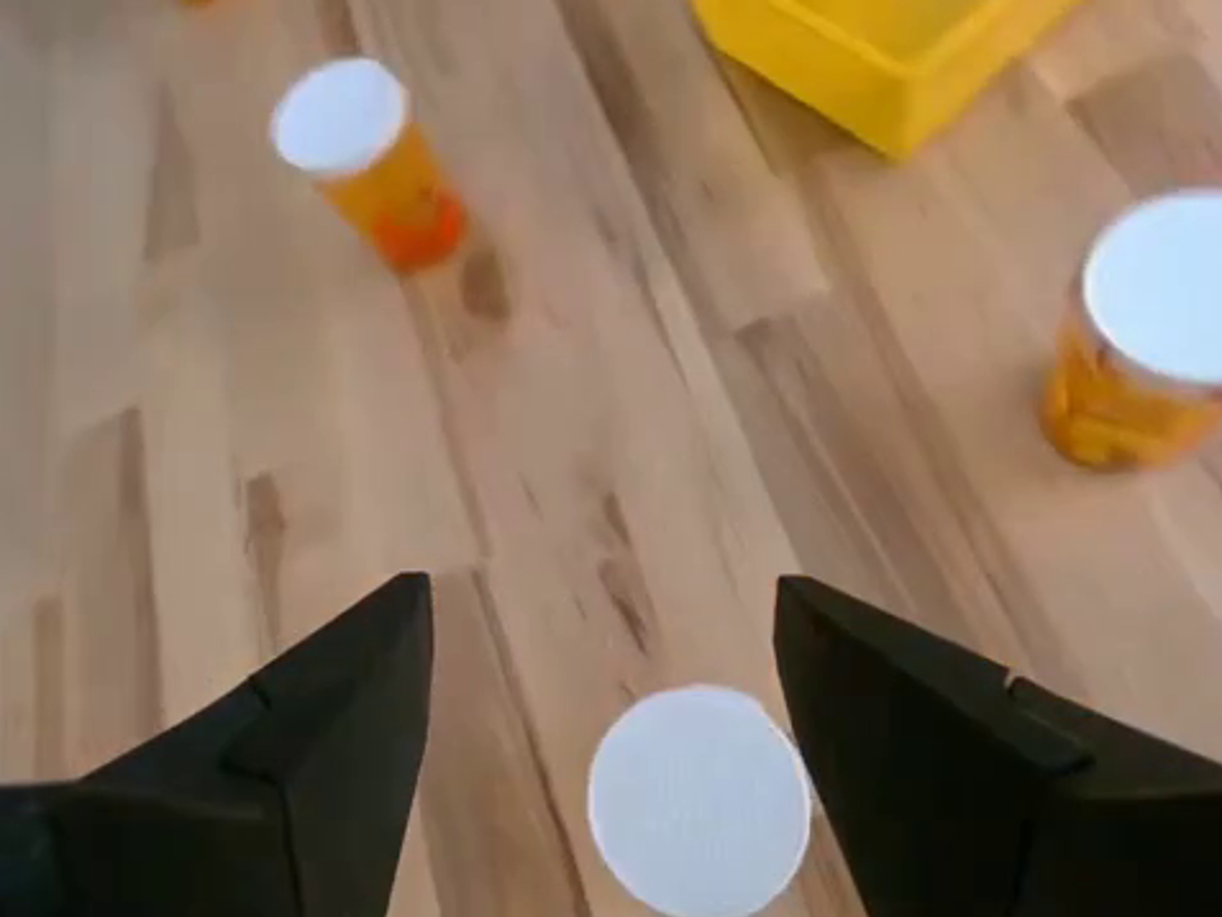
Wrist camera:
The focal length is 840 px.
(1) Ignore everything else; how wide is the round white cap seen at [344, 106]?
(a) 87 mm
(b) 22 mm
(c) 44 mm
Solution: c
